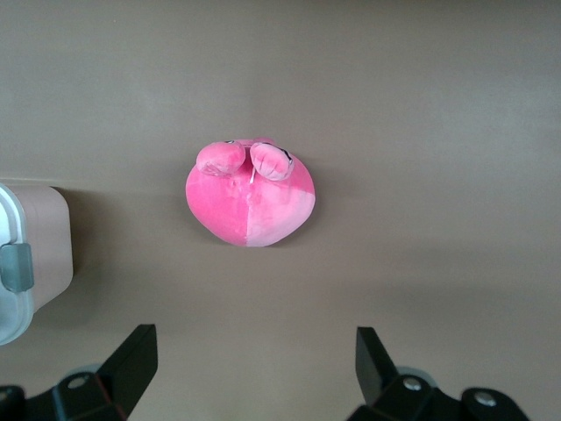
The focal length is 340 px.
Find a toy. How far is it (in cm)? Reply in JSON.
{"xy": [250, 202], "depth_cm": 43.4}
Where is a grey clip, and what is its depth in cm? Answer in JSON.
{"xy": [16, 267], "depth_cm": 43.5}
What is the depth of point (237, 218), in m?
0.447
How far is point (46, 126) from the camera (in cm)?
56.8
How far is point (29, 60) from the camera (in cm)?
55.4
